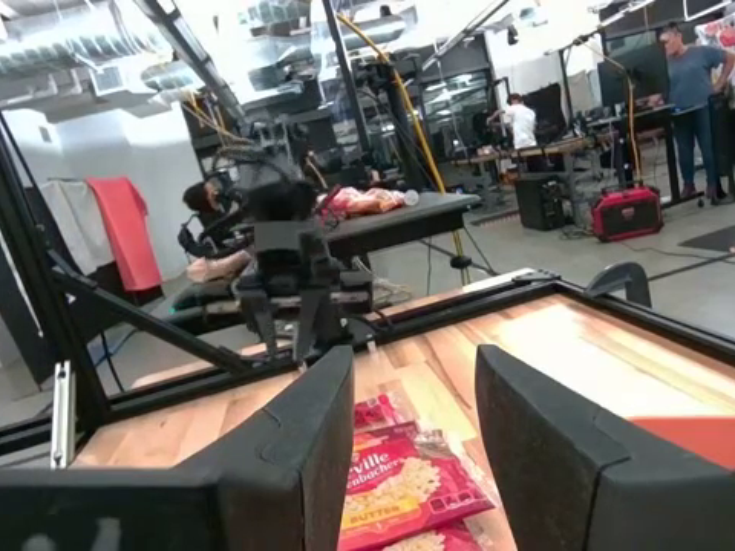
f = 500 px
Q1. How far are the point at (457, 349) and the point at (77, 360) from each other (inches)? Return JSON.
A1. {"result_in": 20.6}

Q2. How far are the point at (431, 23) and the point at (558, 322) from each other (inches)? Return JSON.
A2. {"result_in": 185.8}

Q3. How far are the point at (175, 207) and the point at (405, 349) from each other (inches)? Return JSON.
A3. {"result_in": 186.7}

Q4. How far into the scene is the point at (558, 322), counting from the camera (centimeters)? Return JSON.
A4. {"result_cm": 67.2}

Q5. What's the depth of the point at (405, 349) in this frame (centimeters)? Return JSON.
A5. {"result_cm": 71.3}

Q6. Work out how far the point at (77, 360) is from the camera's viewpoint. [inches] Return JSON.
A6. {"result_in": 27.1}

